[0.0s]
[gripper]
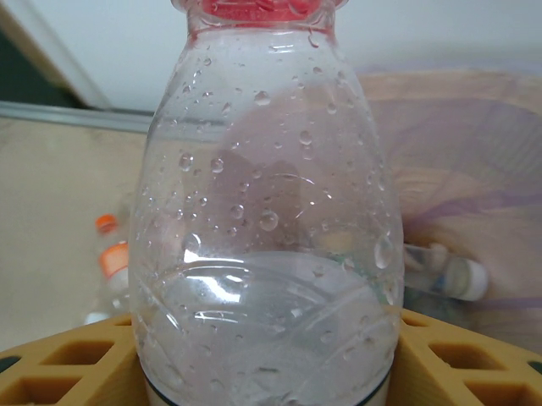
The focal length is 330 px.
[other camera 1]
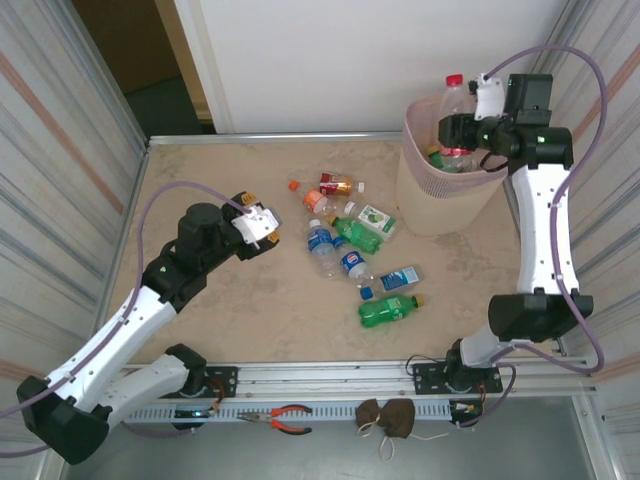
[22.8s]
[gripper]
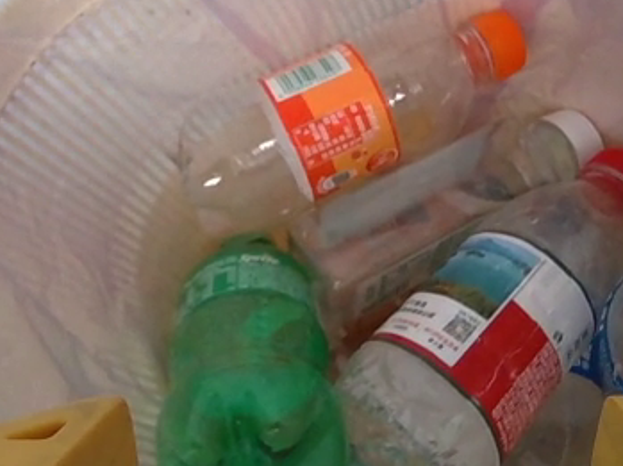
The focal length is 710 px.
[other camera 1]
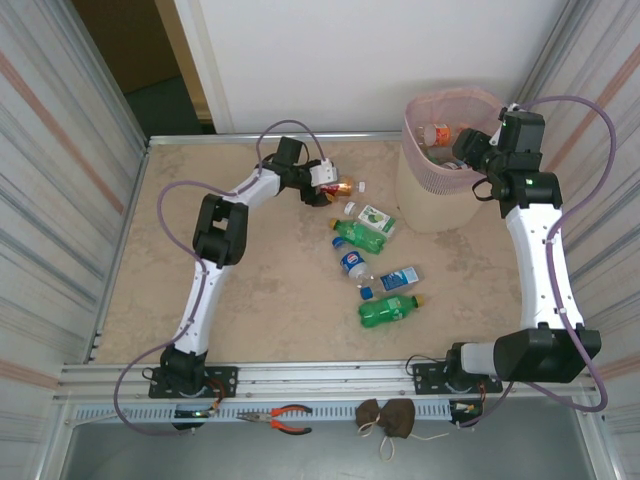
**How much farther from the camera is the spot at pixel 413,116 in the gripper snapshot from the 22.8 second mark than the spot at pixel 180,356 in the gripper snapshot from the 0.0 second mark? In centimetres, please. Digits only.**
24.5

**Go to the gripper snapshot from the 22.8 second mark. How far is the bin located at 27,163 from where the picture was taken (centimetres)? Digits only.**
25.5

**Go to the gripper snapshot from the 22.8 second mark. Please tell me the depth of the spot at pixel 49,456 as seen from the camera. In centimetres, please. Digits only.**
7.8

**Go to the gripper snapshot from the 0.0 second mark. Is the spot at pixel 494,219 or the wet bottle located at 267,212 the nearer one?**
wet bottle located at 267,212

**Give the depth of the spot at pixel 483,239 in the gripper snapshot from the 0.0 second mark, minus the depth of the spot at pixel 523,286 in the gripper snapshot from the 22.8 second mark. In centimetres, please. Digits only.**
5.6

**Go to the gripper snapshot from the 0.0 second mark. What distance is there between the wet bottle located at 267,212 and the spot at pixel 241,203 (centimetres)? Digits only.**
0.6

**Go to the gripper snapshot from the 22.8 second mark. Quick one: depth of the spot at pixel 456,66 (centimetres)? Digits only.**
32.2

